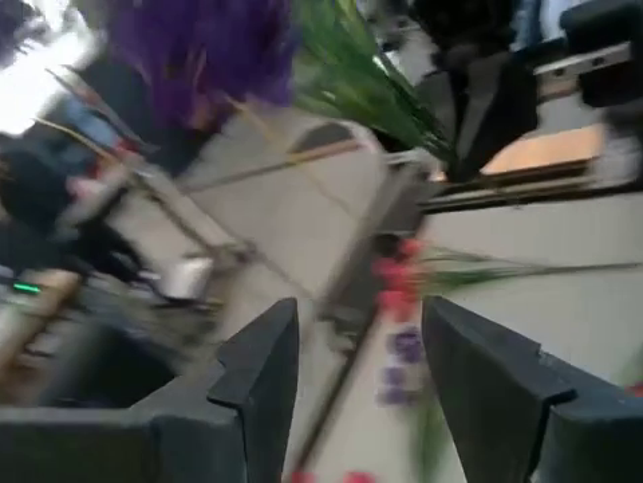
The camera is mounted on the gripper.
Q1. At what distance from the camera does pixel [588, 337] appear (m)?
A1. 0.494

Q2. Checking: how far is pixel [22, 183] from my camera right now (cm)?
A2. 246.7

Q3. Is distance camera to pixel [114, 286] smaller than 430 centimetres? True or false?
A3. True

